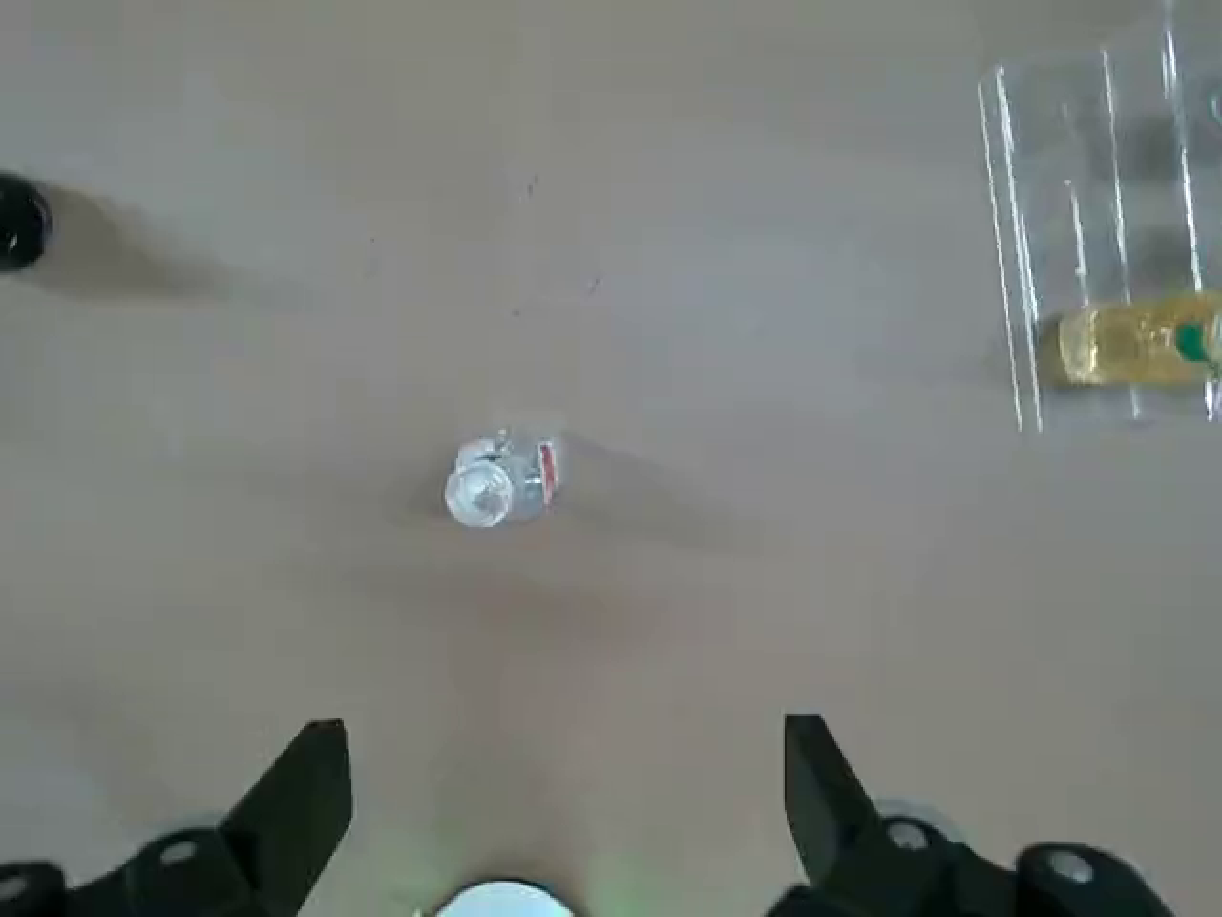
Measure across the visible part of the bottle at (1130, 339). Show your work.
Real size ≈ 5.8 cm
Opposite edges: (1130, 304), (1130, 383)
Size in pixels = 383 − 304 = 79 px
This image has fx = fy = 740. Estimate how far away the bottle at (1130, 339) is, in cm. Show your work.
Depth = focal length × real size ÷ size in pixels = 740 × 5.8 ÷ 79 = 54.3 cm
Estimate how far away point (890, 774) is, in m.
0.656
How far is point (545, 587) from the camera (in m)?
0.660
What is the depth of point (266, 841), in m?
0.107
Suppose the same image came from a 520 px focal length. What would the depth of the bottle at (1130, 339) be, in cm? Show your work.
Depth = focal length × real size ÷ size in pixels = 520 × 5.8 ÷ 79 = 38.2 cm
